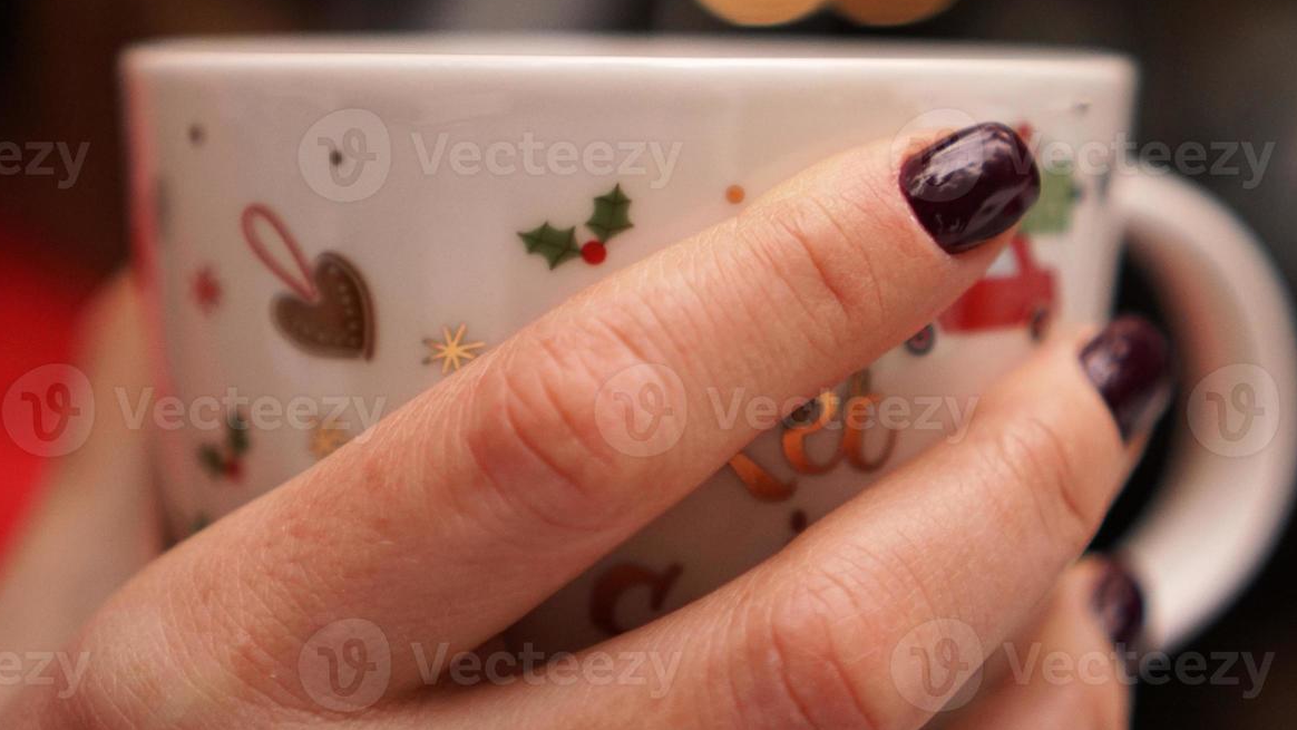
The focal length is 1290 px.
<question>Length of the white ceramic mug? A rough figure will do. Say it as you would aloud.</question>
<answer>one hundred eight millimetres</answer>
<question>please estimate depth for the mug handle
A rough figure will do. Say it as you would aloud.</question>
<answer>one hundred seventy-three millimetres</answer>
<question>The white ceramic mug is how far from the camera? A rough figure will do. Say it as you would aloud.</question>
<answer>one hundred eleven millimetres</answer>
